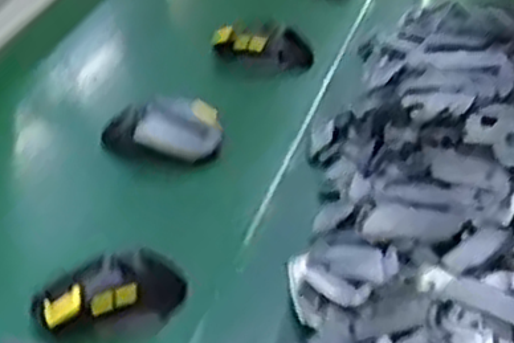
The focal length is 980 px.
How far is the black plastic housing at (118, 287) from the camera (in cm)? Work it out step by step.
Endpoints: (31, 303), (186, 280)
Physical size ≈ 12.0 cm
Size in pixels = sqrt((186 - 31)^2 + (303 - 280)^2) = 157 px
Distance from the camera = focal length * physical size / size in pixels = 980 * 12.0 / 157 = 74.9 cm
